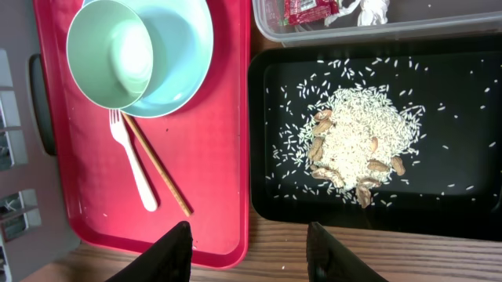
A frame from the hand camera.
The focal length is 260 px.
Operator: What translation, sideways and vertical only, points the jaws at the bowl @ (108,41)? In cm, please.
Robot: left: 18.4 cm and up: 5.2 cm
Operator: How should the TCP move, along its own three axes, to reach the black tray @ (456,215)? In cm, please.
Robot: right: 22.6 cm, down: 11.8 cm and forward: 14.6 cm
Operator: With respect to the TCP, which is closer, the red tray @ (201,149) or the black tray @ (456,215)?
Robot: the red tray
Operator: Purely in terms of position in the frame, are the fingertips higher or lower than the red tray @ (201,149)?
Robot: lower
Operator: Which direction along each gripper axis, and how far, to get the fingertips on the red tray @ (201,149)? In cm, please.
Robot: left: 6.4 cm, down: 7.8 cm and forward: 22.8 cm
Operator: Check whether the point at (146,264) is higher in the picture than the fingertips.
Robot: no
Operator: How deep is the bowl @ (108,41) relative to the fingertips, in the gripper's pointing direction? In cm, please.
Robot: 27.9 cm
